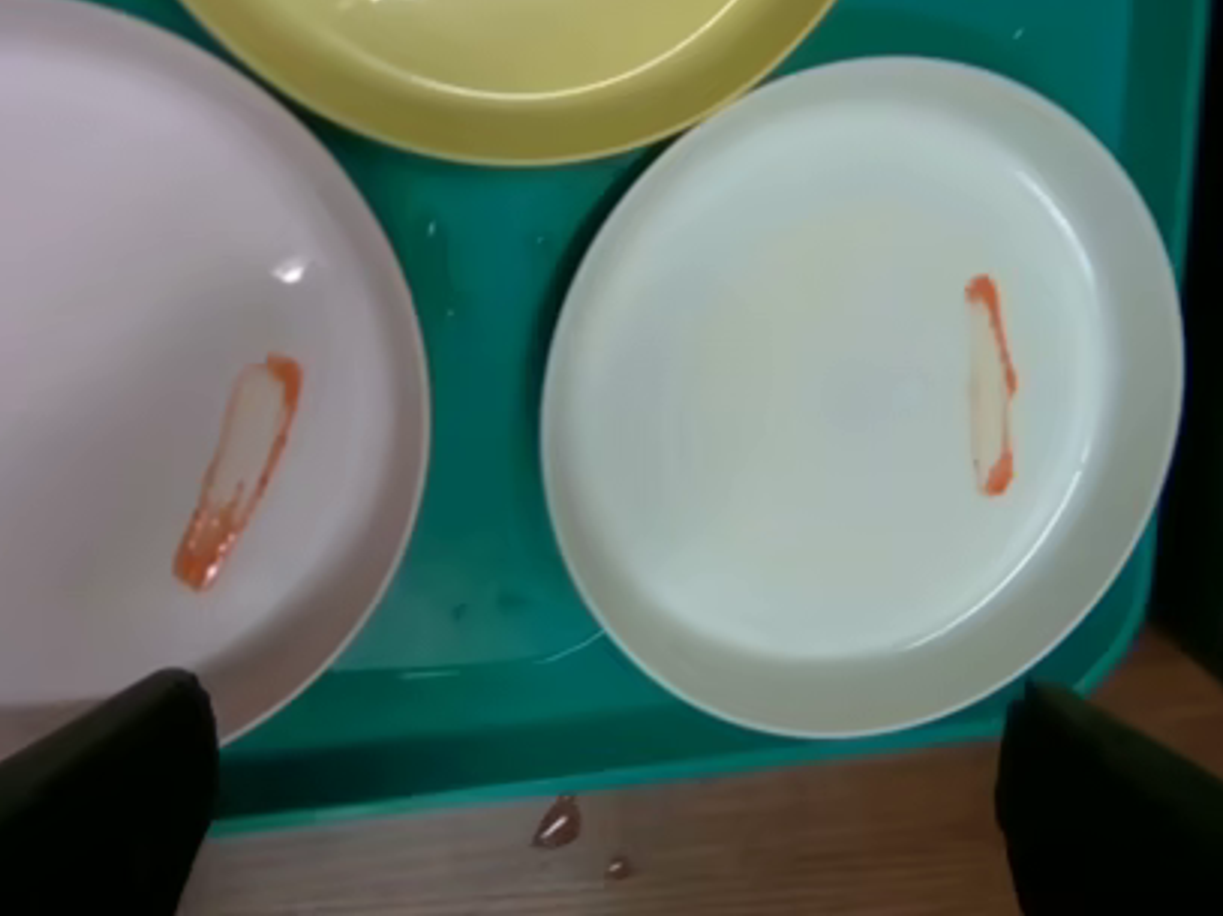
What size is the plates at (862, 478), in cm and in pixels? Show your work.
Physical span ≈ 18.8 cm
Opposite edges: (862, 61), (862, 734)
Span in the image = 734 - 61 = 673 px
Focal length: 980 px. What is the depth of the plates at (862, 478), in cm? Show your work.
Depth = focal length · physical span / span in the image = 980 · 18.8 / 673 = 27.4 cm
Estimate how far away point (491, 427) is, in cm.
26.2
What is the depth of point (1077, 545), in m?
0.293
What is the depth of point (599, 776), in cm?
27.7
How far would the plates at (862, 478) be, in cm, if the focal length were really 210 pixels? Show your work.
Depth = focal length · physical span / span in the image = 210 · 18.8 / 673 = 5.9 cm
